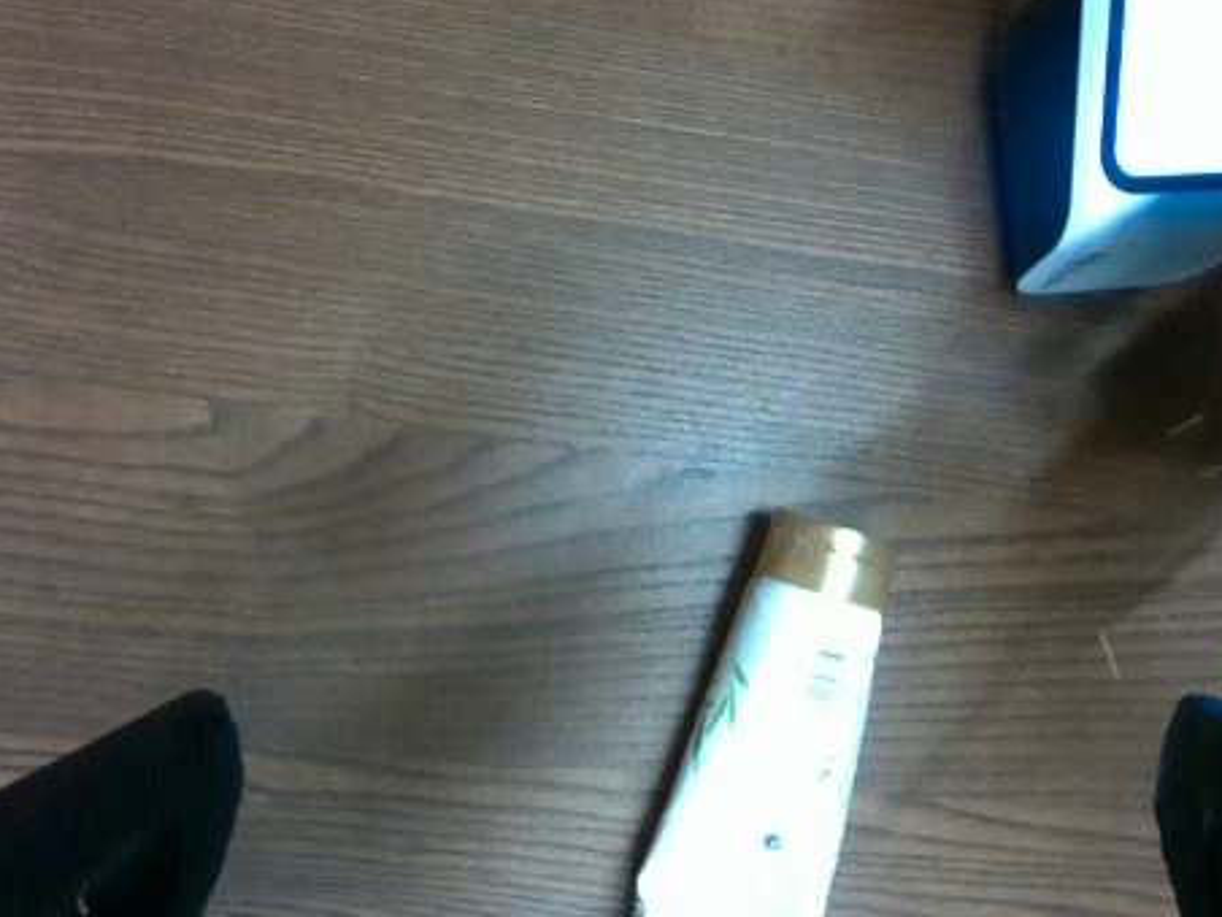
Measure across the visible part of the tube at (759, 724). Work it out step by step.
Physical span ≈ 5.8 cm
Opposite edges: (701, 710), (859, 748)
Span in the image = √((859 - 701)² + (748 - 710)²) = 163 px
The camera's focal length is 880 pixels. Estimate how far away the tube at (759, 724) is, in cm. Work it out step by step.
Depth = focal length · physical span / span in the image = 880 · 5.8 / 163 = 31.3 cm
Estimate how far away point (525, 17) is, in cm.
35.2
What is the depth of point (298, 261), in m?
0.330
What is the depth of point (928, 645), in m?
0.356
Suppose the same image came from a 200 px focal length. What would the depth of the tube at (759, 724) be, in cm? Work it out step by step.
Depth = focal length · physical span / span in the image = 200 · 5.8 / 163 = 7.1 cm
